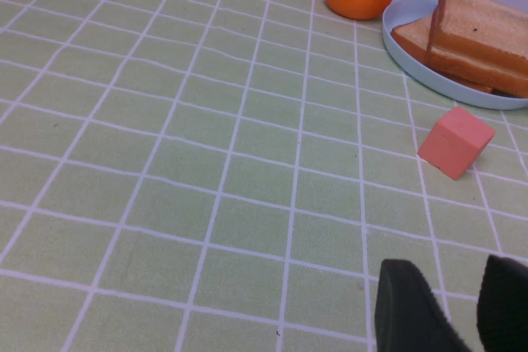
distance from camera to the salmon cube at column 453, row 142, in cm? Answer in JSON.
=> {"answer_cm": 31.0}
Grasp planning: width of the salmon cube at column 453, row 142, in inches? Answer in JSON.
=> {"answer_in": 1.4}
